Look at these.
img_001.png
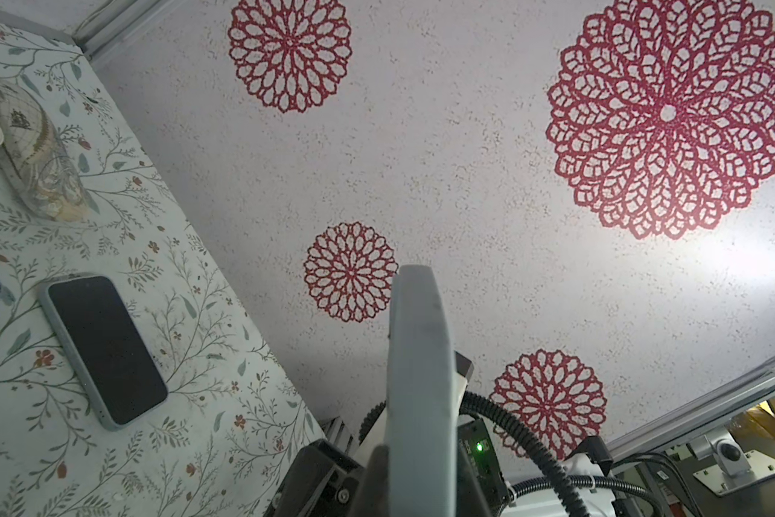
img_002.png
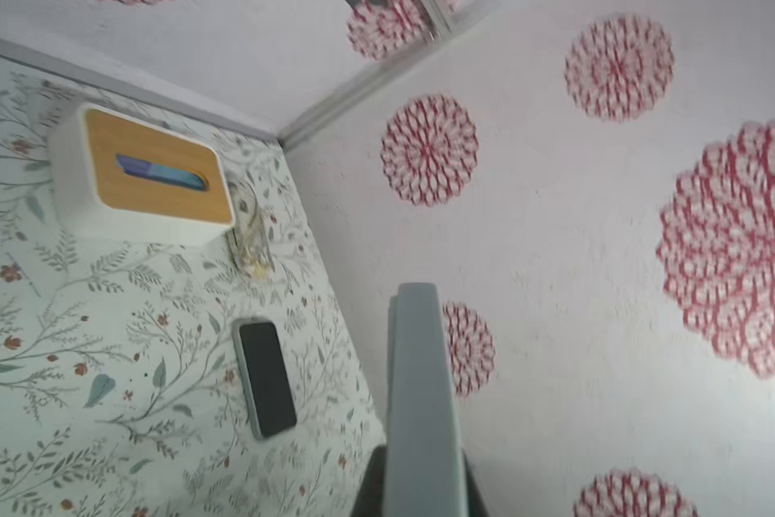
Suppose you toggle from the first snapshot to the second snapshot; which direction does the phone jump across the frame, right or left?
Right.

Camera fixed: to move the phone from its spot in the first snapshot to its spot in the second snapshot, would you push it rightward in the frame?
Yes.

